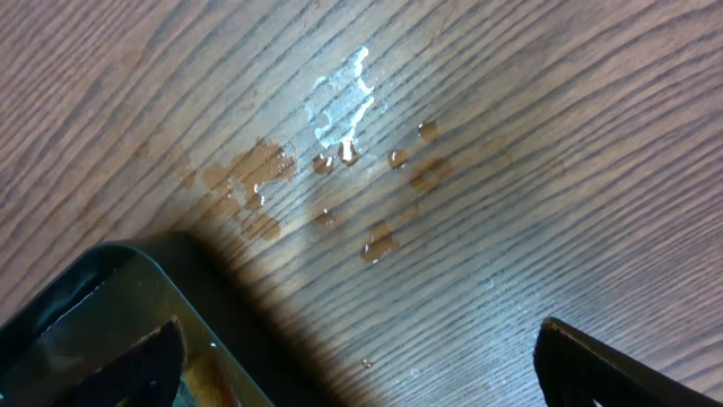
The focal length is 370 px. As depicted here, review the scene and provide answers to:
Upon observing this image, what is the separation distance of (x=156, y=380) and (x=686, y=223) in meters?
0.22

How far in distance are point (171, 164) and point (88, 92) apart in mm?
57

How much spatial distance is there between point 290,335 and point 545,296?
0.14m

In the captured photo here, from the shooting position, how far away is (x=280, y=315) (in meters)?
0.20

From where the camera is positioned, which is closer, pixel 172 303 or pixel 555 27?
pixel 555 27

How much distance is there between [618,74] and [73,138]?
0.892 feet

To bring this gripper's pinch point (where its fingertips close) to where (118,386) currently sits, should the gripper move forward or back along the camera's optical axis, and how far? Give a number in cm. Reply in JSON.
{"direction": "back", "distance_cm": 2.5}

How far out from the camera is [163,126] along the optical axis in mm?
189

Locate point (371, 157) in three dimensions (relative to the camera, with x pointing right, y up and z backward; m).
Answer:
(0.006, 0.022, -0.180)

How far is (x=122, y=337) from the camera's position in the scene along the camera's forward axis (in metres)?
0.21

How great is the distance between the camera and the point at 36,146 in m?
0.20

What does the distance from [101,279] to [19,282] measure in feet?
0.21

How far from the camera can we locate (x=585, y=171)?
0.559 feet

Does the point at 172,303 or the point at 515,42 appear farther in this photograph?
the point at 172,303

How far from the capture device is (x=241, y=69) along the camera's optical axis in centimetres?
17.9

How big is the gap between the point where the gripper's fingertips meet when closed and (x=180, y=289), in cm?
10.1

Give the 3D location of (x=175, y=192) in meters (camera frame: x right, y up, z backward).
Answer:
(-0.098, 0.005, -0.195)

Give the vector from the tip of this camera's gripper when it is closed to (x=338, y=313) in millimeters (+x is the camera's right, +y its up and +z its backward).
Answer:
(-11, -26, -104)

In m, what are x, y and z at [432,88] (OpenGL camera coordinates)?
(0.034, 0.053, -0.171)

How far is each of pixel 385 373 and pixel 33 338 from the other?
20.9 centimetres

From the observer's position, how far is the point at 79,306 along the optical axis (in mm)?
211

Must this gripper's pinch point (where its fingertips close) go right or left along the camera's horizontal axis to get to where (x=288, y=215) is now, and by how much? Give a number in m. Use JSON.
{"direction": "left", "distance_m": 0.036}

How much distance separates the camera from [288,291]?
19.9 centimetres

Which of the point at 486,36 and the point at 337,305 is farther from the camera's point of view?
the point at 337,305

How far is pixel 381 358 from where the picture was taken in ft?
0.66
